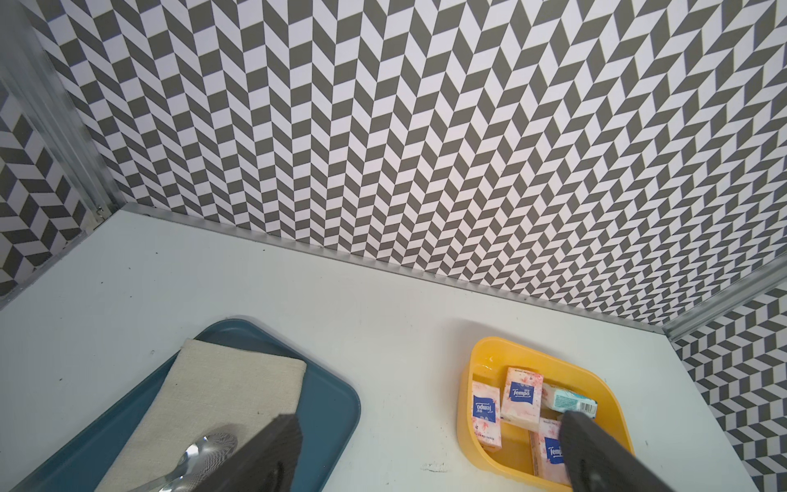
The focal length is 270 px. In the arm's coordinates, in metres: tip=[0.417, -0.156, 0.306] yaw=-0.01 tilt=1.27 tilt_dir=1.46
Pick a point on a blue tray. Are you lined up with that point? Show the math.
Blue tray: pixel (332, 414)
Going straight down, the gripper lands: below the image
Error right in the image: about -0.009 m
Error up in the image: about 0.083 m
Image right, in the arm's axes = (cos(yaw), sin(yaw)) = (cos(-0.01), sin(-0.01)) = (1.000, -0.010)
Image up, in the arm's axes = (-sin(yaw), cos(yaw)) = (0.010, 1.000)
Move = error right * image right + error up * image up = -0.009 * (1.000, -0.010) + 0.083 * (0.010, 1.000) = (-0.008, 0.083) m
Goal = tip + move = (0.417, -0.156) + (-0.008, 0.083) = (0.409, -0.073) m
Length of the move = sqrt((-0.008)^2 + 0.083^2) = 0.083 m
Lined up (within 0.02 m)? 0.083 >= 0.02, so no
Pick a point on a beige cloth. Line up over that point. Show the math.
Beige cloth: pixel (228, 388)
Going straight down, the gripper lands: below the image
Error right in the image: about -0.134 m
Error up in the image: about 0.094 m
Image right, in the arm's axes = (cos(yaw), sin(yaw)) = (cos(-0.01), sin(-0.01)) = (1.000, -0.010)
Image up, in the arm's axes = (-sin(yaw), cos(yaw)) = (0.010, 1.000)
Move = error right * image right + error up * image up = -0.134 * (1.000, -0.010) + 0.094 * (0.010, 1.000) = (-0.133, 0.095) m
Goal = tip + move = (0.417, -0.156) + (-0.133, 0.095) = (0.284, -0.061) m
Length of the move = sqrt((-0.133)^2 + 0.095^2) = 0.163 m
Lined up before moving (within 0.02 m)? 0.163 >= 0.02, so no
